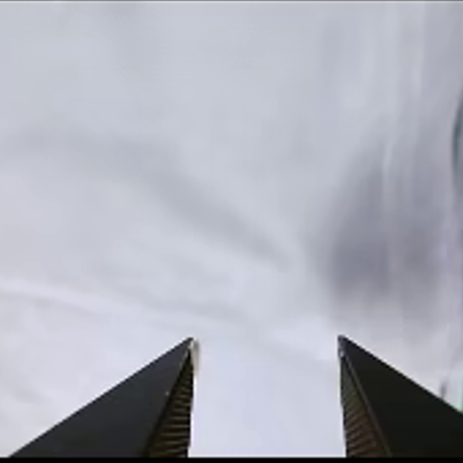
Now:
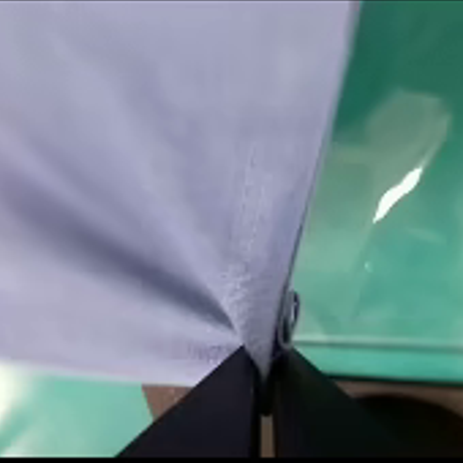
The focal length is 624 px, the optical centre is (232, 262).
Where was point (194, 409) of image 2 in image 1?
on the gripper
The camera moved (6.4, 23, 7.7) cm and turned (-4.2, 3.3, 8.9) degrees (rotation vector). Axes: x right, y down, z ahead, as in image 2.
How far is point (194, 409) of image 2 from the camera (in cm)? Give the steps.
In image 1: it moves with the camera, so can't triangulate
Depth ≈ 12.1 cm
